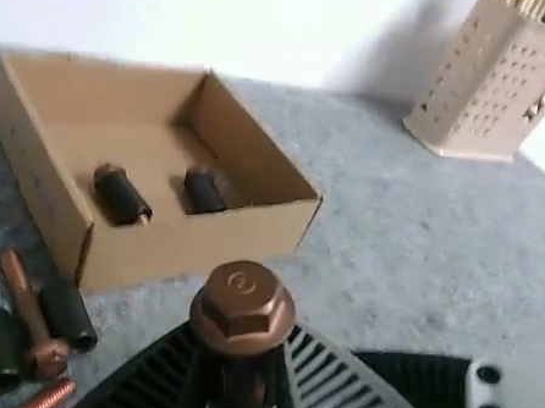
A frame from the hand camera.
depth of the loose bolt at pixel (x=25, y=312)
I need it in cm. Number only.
24.6
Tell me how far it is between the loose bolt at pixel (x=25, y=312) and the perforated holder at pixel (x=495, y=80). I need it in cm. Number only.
49.9
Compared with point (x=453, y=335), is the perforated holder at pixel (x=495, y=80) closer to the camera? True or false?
False.
